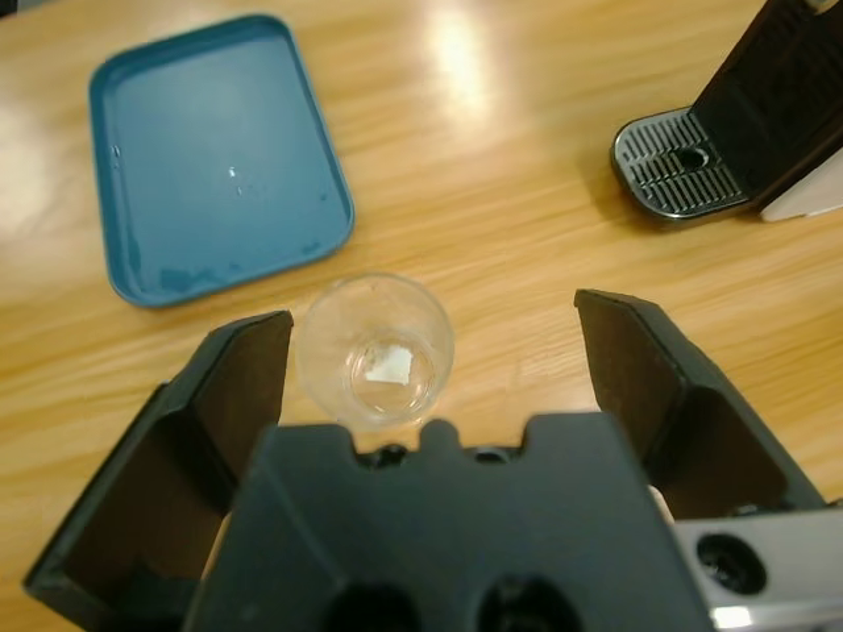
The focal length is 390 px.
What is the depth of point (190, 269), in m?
0.273
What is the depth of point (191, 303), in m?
0.268
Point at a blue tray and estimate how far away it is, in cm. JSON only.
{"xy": [224, 191], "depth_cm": 28.9}
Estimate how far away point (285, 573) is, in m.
0.042
